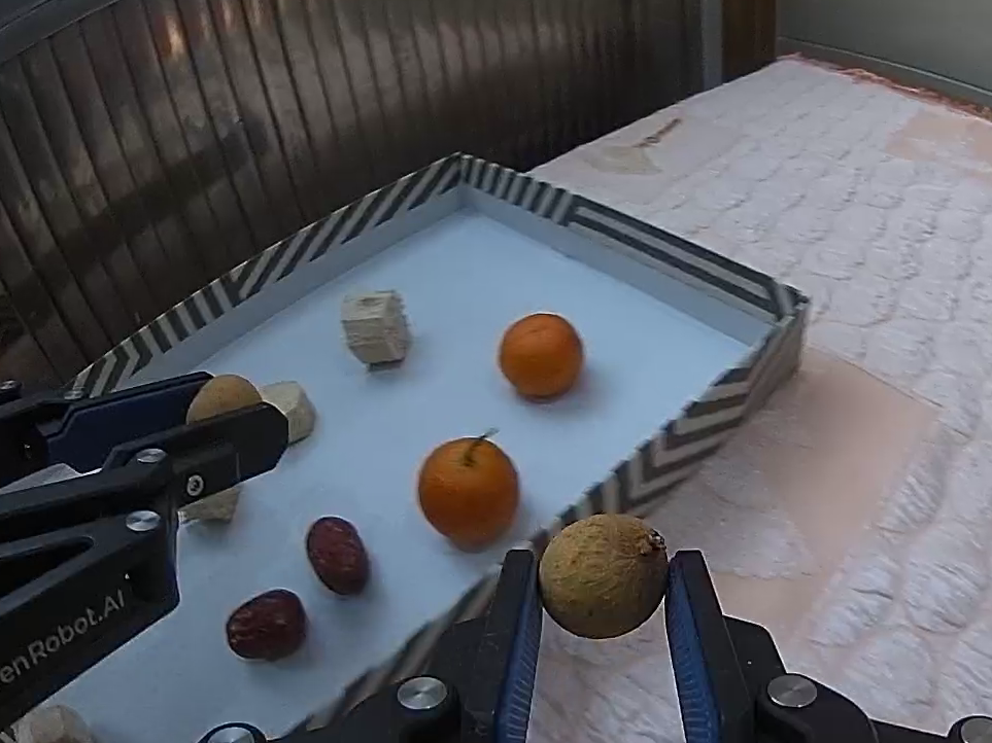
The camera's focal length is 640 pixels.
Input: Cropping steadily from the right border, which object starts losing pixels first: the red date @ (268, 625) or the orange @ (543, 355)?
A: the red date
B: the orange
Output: B
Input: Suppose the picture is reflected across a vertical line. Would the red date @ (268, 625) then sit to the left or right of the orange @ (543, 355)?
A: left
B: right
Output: B
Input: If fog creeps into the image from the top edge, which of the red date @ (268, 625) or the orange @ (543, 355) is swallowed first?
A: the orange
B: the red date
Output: A
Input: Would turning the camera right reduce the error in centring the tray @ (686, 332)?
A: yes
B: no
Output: A
